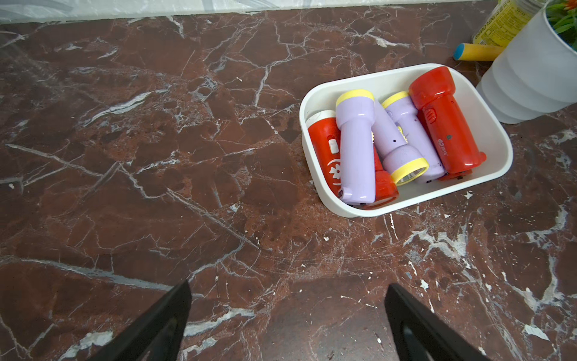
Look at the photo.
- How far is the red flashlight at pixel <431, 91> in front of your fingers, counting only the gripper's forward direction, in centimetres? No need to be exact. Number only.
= 21
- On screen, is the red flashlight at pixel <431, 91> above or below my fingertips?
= above
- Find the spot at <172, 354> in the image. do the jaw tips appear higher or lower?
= higher
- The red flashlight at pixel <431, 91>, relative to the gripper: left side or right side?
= right
